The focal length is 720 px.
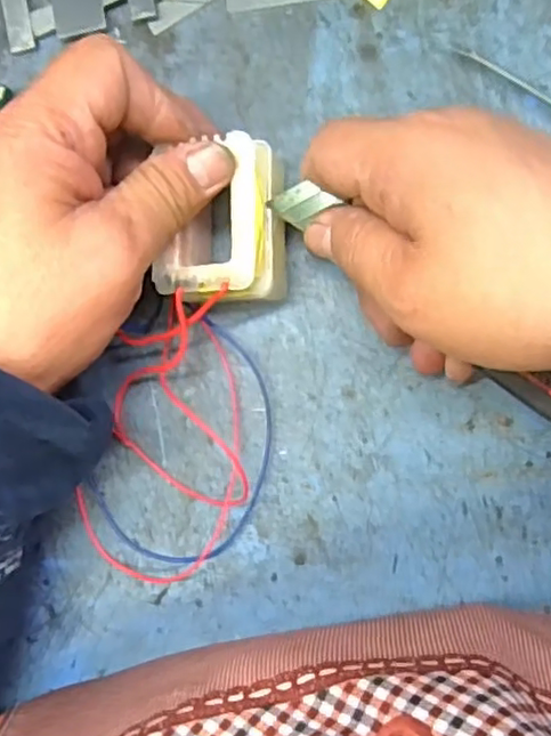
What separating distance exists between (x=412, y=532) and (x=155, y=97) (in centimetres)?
19.4

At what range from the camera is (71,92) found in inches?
9.28

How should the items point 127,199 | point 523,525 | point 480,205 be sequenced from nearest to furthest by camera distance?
point 480,205 → point 127,199 → point 523,525

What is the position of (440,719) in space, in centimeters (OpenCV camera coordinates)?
(4.1, 8.7, 17.6)

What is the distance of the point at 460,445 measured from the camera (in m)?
0.292

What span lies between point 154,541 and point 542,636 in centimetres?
15.9

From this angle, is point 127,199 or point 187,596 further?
point 187,596

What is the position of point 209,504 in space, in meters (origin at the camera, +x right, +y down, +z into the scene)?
(-0.028, 0.058, 0.303)

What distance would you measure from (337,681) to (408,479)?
11.1 cm

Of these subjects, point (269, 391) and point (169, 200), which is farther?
point (269, 391)

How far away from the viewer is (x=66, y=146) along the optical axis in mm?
234

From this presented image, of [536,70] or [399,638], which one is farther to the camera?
[536,70]

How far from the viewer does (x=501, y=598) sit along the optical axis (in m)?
0.286

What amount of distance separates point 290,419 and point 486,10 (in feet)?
0.608

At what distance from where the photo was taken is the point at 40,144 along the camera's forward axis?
0.228m

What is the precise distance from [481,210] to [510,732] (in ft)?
0.446

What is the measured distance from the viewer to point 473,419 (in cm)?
29.2

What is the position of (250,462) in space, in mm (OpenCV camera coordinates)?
(-11, 40, 303)

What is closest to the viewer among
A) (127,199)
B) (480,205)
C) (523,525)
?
(480,205)

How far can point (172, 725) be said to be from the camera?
20.4 cm

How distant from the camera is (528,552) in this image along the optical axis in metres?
0.286

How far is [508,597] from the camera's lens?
286 millimetres

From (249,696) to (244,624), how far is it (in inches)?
3.78
